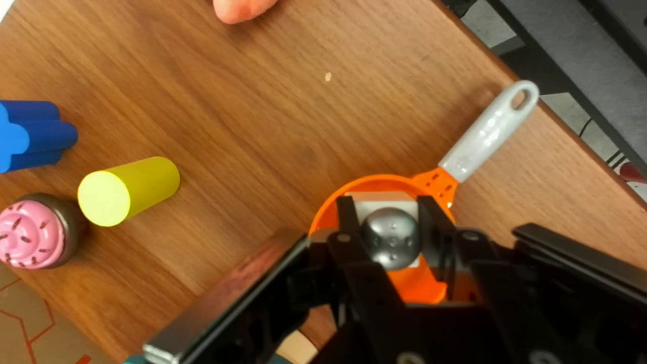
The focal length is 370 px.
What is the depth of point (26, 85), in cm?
25.7
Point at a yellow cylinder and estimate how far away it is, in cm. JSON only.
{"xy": [120, 190], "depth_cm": 20.1}
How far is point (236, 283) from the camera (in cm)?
10.2
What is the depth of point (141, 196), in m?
0.214
